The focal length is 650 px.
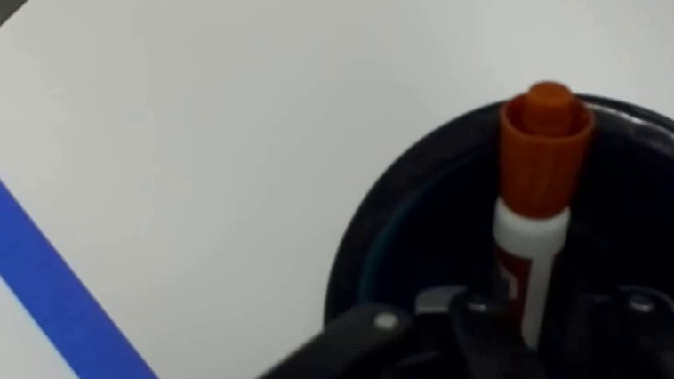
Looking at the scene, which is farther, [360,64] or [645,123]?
[360,64]

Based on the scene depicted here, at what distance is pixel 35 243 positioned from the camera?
0.261 meters

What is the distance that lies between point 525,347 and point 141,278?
7.10 inches

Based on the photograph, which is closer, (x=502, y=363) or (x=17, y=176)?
(x=502, y=363)

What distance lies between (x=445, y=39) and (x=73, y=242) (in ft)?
0.526

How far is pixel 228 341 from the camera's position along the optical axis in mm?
240

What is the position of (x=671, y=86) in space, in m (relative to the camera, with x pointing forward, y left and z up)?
(0.220, -0.117, 0.036)

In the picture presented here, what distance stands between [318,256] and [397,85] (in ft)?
0.227

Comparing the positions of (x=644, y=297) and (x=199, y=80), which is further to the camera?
(x=199, y=80)

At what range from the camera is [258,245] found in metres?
0.243

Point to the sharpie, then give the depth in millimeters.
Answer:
[536, 222], 136 millimeters

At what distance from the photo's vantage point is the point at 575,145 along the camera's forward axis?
12.4 centimetres

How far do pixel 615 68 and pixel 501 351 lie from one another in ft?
0.524

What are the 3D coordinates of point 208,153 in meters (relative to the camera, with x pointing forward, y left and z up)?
(0.253, 0.048, 0.014)

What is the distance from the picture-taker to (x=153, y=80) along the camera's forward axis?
0.262 m

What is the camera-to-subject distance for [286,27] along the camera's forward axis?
0.254m

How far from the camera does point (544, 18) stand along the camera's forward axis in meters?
0.233

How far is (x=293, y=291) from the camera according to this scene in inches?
9.37
